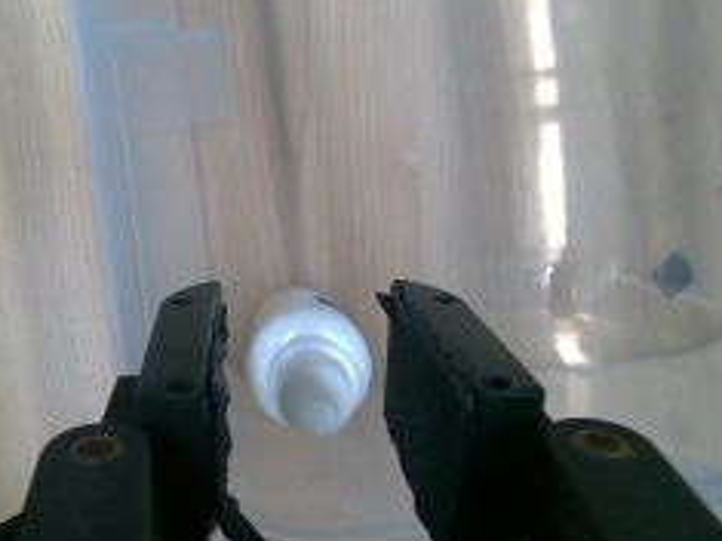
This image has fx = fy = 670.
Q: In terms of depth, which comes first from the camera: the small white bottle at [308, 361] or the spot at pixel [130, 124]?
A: the small white bottle at [308, 361]
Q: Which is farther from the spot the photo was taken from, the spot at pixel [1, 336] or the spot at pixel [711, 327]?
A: the spot at pixel [711, 327]
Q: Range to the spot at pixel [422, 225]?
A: roughly 21.8 centimetres
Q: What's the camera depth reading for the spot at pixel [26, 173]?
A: roughly 19.9 centimetres
